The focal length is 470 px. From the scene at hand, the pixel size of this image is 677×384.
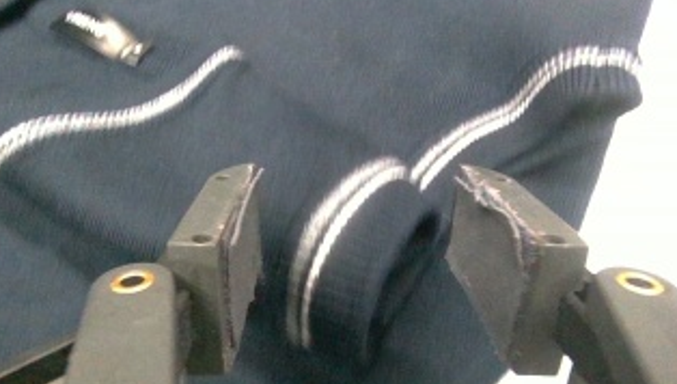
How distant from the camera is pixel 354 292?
0.105 meters

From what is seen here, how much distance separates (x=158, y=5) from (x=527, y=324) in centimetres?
25.2

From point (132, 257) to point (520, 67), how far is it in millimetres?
155

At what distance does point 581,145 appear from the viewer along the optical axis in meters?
0.167

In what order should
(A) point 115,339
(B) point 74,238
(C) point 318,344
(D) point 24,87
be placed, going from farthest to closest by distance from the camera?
(D) point 24,87
(B) point 74,238
(C) point 318,344
(A) point 115,339

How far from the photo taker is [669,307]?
0.064 metres

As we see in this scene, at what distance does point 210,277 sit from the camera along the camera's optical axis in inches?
2.86

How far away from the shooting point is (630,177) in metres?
0.180

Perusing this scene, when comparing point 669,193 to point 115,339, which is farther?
point 669,193

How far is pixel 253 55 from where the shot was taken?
0.719 feet

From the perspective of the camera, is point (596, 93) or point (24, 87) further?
point (24, 87)

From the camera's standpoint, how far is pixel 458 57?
0.671 feet

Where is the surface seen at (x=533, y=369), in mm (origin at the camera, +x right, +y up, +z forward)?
(33, -30, 81)

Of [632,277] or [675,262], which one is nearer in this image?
[632,277]

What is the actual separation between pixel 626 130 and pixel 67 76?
0.243 m

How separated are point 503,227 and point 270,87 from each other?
0.447 feet

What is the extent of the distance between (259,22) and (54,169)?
0.407ft

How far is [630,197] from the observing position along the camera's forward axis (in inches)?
6.86

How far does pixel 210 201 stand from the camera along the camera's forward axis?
0.086 m

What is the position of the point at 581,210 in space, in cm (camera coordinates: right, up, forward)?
(8.4, -0.6, 16.6)

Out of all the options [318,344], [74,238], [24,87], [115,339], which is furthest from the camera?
[24,87]

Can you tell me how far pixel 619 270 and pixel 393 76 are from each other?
0.148m

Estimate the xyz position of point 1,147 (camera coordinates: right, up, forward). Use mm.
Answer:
(-126, 17, 168)
